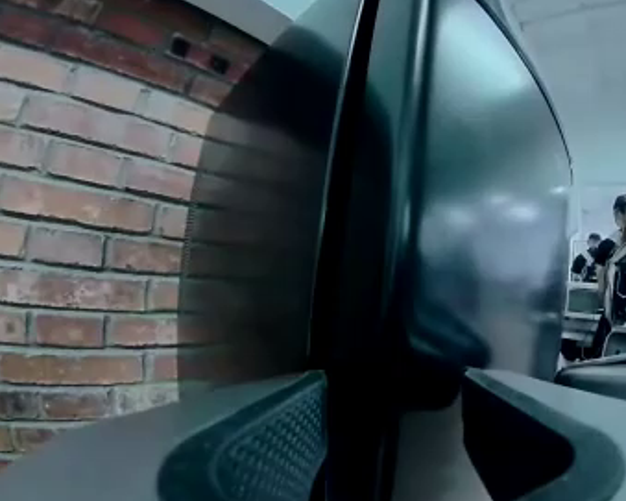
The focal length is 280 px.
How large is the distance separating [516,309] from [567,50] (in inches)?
117.90

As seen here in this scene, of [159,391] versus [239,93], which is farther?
[159,391]

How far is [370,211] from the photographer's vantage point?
9.3 centimetres

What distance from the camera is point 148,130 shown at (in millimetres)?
425

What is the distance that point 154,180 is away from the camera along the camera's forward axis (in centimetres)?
44.0

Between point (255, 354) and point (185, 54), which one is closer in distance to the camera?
point (255, 354)

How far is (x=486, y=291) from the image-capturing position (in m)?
0.102

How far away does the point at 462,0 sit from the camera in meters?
0.086

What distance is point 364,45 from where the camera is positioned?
100 millimetres

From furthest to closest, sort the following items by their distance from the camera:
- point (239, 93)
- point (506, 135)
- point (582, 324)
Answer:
point (582, 324)
point (239, 93)
point (506, 135)

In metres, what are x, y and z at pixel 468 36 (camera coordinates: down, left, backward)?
(-0.095, -0.061, -0.089)

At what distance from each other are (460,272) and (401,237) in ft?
0.105

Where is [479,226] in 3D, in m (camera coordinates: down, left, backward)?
(-0.009, -0.066, -0.098)

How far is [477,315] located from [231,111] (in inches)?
8.86

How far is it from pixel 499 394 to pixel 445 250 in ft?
0.167

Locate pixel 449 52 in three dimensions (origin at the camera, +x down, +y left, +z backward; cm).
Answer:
(-8.0, -5.0, -8.6)

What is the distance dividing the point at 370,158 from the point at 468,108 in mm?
48

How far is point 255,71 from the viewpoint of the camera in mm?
186

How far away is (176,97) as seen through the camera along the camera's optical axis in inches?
17.32

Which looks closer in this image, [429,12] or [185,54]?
[429,12]

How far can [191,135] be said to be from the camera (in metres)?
0.464

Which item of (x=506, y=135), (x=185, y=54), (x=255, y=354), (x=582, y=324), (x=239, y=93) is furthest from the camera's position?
(x=582, y=324)

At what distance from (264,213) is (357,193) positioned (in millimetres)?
57
